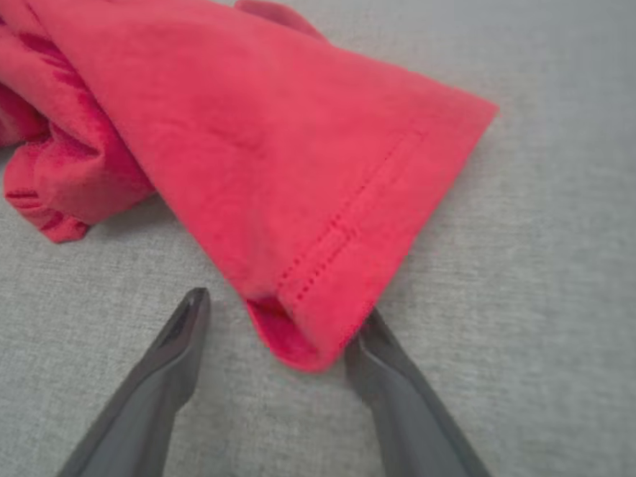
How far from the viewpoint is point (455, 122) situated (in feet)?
0.374

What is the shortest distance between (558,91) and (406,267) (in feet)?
0.261

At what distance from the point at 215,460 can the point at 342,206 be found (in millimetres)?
71

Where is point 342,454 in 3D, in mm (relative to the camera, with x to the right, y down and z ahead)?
(6, 49, 78)

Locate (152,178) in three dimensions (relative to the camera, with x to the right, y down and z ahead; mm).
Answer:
(-46, -17, 95)

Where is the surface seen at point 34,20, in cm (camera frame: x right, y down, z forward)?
(-8.2, -6.4, 9.5)

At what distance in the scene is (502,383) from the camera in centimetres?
8.2

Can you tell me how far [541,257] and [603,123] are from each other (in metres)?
0.050

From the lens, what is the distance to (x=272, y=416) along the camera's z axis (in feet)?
0.276

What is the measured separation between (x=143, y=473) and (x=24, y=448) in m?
0.066

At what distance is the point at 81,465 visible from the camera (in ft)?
0.160

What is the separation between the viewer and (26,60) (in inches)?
3.78

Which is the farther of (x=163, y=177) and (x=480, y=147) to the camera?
(x=480, y=147)

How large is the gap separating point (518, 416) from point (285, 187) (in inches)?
2.94

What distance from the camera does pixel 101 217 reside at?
0.116 m

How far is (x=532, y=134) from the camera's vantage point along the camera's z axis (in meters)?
0.116

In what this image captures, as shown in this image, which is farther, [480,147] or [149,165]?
[480,147]

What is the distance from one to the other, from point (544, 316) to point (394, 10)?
14.9 cm

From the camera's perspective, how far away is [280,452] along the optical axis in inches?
3.15

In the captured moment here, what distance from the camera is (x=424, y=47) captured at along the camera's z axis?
15.0 centimetres
